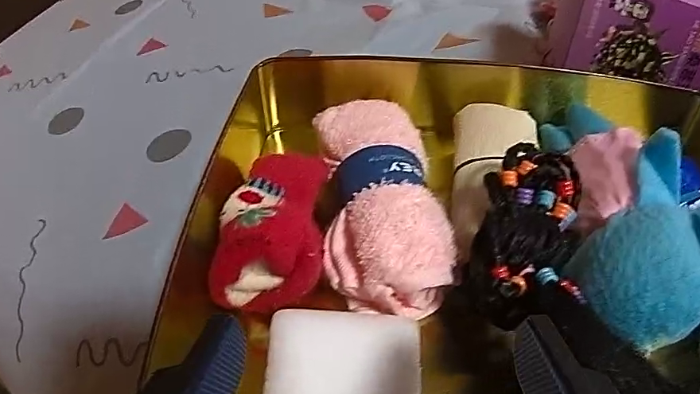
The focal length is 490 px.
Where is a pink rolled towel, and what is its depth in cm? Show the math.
Location: (387, 229)
Endpoints: (334, 213), (442, 205)
Span in pixels = sqrt((442 - 334)**2 + (213 - 205)**2) = 108 px
Real span ~ 4.6 cm
Depth = focal length * real span / span in pixels = 490 * 4.6 / 108 = 20.9 cm
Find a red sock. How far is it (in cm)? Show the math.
Location: (268, 245)
Endpoints: (218, 224), (323, 245)
Span in pixels = sqrt((323 - 218)**2 + (245 - 224)**2) = 107 px
Real span ~ 4.3 cm
Depth = focal length * real span / span in pixels = 490 * 4.3 / 107 = 19.7 cm
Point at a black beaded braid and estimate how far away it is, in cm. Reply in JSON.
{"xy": [523, 249], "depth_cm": 17.8}
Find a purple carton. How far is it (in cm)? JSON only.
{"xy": [646, 26], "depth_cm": 25.8}
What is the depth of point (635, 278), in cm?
16.3
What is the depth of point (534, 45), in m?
0.37
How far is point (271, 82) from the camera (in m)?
0.27
